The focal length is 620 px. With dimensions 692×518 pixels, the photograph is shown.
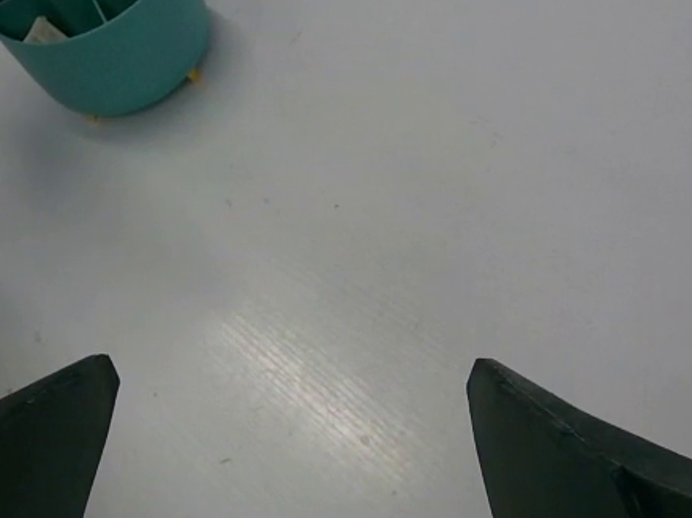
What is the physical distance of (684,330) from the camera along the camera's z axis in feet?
1.14

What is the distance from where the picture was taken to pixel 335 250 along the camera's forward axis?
1.324ft

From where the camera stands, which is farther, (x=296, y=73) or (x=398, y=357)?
(x=296, y=73)

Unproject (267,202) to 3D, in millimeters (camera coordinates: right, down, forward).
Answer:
(-54, -38, 428)

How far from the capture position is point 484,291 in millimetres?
376

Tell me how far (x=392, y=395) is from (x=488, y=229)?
121 millimetres

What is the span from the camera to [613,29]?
44.9cm

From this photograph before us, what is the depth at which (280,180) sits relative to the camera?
435mm

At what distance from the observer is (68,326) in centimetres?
40.9

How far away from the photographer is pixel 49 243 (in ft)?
1.45

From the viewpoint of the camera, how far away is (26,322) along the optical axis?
41.5cm

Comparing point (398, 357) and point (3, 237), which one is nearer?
point (398, 357)

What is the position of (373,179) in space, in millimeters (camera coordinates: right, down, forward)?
(18, -53, 424)

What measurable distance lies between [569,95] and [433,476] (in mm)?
268

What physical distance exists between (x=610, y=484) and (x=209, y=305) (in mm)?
344

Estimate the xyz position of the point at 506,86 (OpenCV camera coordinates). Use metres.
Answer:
(0.110, -0.119, 0.442)

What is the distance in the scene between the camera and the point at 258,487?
1.125 ft

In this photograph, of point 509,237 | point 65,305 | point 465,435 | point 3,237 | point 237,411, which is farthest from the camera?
point 3,237

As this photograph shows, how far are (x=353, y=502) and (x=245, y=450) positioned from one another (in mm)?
69

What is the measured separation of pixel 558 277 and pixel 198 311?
0.22 meters

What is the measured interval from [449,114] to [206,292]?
206 millimetres

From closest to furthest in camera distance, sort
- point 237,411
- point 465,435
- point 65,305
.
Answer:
1. point 465,435
2. point 237,411
3. point 65,305

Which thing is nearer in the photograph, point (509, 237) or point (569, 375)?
point (569, 375)
